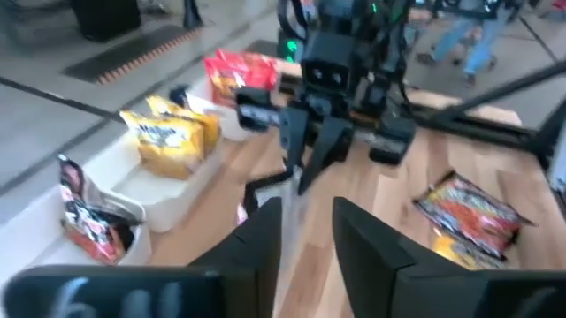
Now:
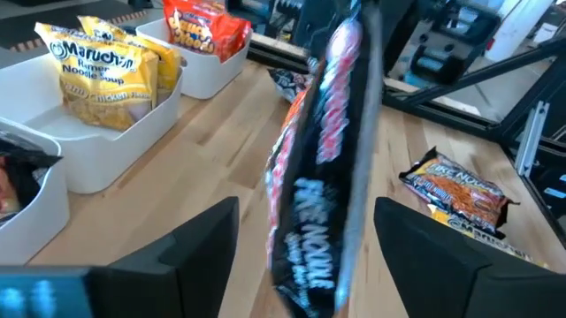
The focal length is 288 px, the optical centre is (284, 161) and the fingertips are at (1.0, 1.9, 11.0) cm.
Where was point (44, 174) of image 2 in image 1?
[136, 229]
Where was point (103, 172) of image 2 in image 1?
[172, 217]
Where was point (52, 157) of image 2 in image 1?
[141, 221]
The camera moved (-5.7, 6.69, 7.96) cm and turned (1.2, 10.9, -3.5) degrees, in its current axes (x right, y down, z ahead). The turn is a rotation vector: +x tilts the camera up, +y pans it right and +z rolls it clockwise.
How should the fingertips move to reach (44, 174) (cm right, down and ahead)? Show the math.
Same point in image 1: (136, 229)
Lens distortion: small
With the camera's turn undone = (136, 229) rotated by (-1.2, -10.9, 3.5) degrees = (52, 233)
Parallax in y = 233 − 174 = 59 px
Pixels from centre = 233 − 161 = 72 px
Depth = (focal length × move down − pixels from centre × move ahead) / parallax = (288 × 6.69 − 72 × 7.96) / 59 = (1926.72 − 573.12) / 59 = 1353.6 / 59 = 22.9 cm
Right of the camera ≈ -19.4 cm
Down from the camera ≈ 1.1 cm
Offset = (right, down, depth) − fingertips = (-19.4, 1.1, 22.9) − (1.0, 1.9, 11.0) = (-20.4, -0.8, 11.9) cm
Is that point where the fingertips would close? no
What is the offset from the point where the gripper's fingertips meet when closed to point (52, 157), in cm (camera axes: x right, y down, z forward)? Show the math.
Same point in image 1: (141, 221)
Lens distortion: small
With the camera's turn undone = (141, 221) rotated by (-1.2, -10.9, 3.5) degrees = (59, 224)
Parallax in y = 224 − 157 = 67 px
Pixels from centre = 224 − 161 = 63 px
Depth = (focal length × move down − pixels from centre × move ahead) / parallax = (288 × 6.69 − 63 × 7.96) / 67 = (1926.72 − 501.48) / 67 = 1425.24 / 67 = 21.3 cm
Right of the camera ≈ -17.4 cm
Down from the camera ≈ -0.3 cm
Offset = (right, down, depth) − fingertips = (-17.4, -0.3, 21.3) − (1.0, 1.9, 11.0) = (-18.4, -2.2, 10.3) cm
Is that point where the fingertips would close? no
